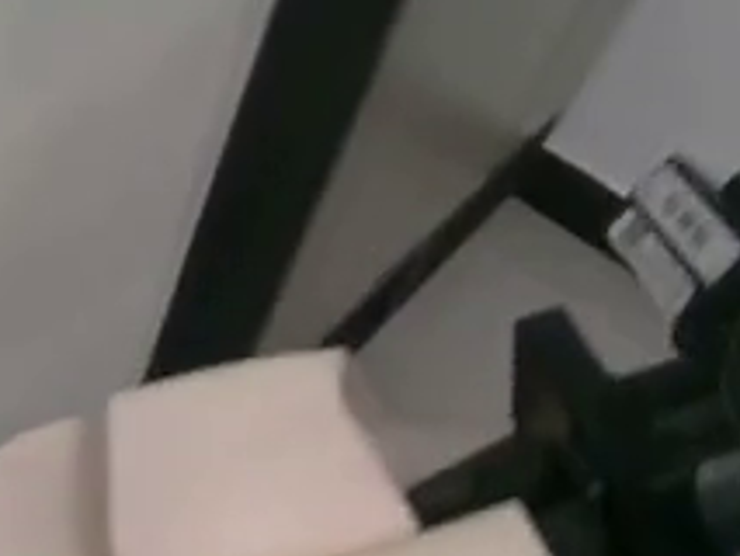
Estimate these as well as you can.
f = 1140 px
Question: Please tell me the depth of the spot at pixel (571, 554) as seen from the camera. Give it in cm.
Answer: 30.9

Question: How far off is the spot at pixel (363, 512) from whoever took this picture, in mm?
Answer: 323

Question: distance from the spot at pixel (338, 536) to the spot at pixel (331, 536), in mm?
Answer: 2

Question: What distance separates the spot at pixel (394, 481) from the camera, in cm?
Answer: 33.4

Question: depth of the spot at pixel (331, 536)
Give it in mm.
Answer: 316

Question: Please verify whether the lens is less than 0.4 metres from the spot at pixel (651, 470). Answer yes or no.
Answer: yes

